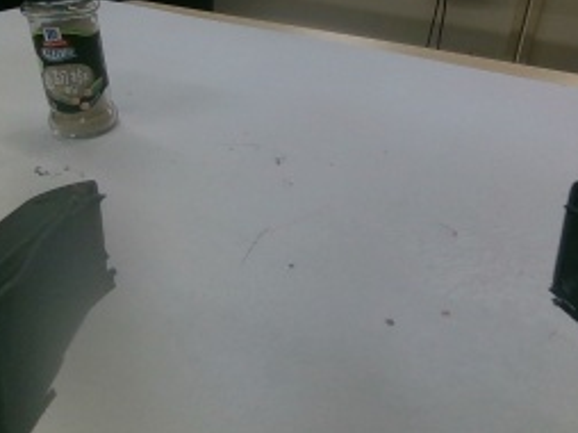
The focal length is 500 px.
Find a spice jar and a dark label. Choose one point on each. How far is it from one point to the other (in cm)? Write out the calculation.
Spice jar: pixel (58, 7), depth ≈ 27.1 cm
Dark label: pixel (69, 48), depth ≈ 27.9 cm
Gap across the image ≈ 2.1 cm
Depth gap = 27.9 - 27.1 = 0.8 cm
Distance = √(gap across the image² + depth gap²) = √(2.1² + 0.8²) = 2.2 cm
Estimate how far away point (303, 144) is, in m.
0.300
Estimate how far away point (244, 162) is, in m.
0.279
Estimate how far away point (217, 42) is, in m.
0.480
